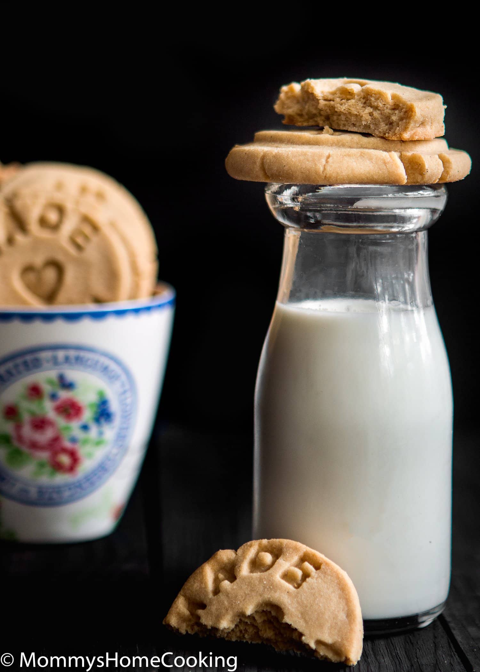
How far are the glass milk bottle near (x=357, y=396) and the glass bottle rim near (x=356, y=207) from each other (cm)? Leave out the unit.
5.9
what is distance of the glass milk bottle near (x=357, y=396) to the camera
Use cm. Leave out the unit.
40.1
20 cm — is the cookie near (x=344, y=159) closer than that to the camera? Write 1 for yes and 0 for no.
0
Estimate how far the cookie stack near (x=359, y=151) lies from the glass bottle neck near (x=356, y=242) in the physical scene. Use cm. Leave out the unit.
3.8
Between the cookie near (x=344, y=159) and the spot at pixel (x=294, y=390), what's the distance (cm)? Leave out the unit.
7.9
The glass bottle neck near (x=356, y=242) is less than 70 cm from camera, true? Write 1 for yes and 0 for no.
1
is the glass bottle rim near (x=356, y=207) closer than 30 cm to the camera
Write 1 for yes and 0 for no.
0
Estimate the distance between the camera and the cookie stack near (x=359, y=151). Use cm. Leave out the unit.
37.7
